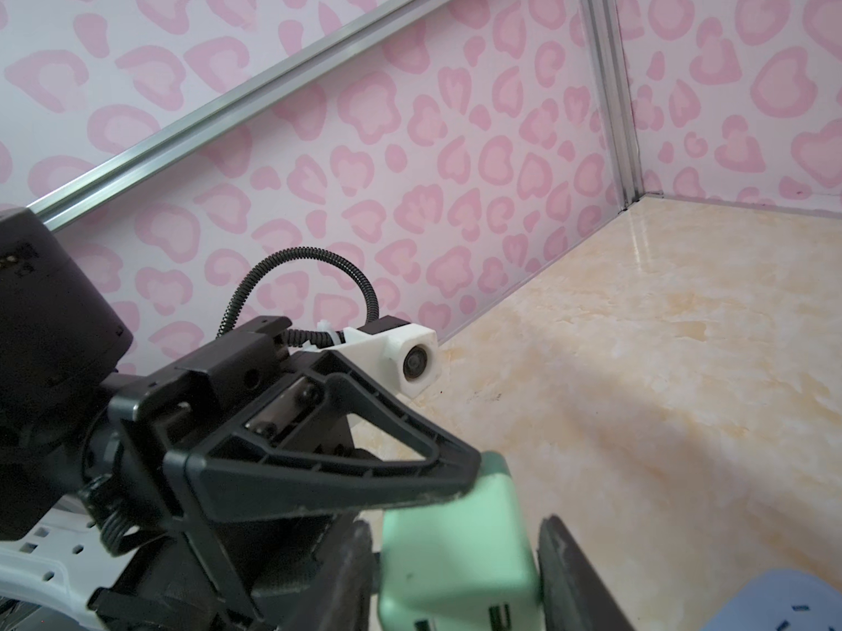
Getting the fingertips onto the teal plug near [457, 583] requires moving 0 centimeters right, 0 centimeters down and 1 centimeter back.
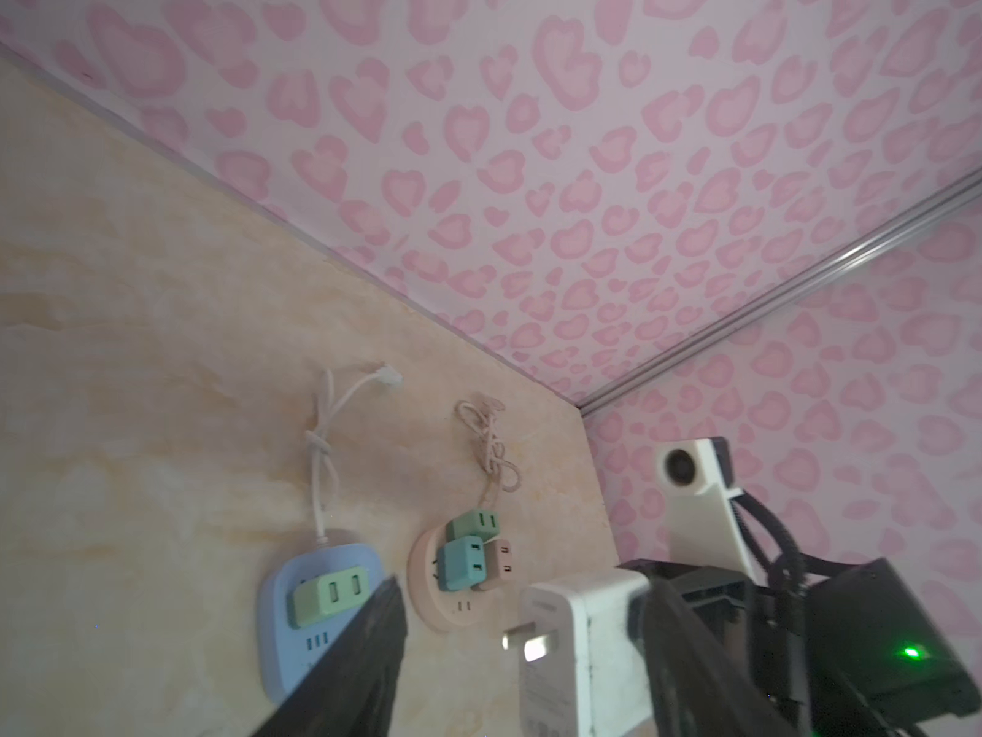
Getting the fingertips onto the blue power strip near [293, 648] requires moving 16 centimeters left, 22 centimeters down and 12 centimeters forward.
